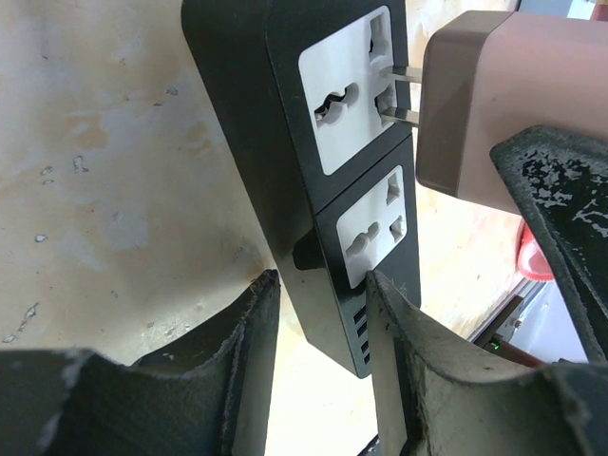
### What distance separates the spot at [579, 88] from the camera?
2.9 inches

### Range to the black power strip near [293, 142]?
4.0 inches

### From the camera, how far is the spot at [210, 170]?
4.8 inches

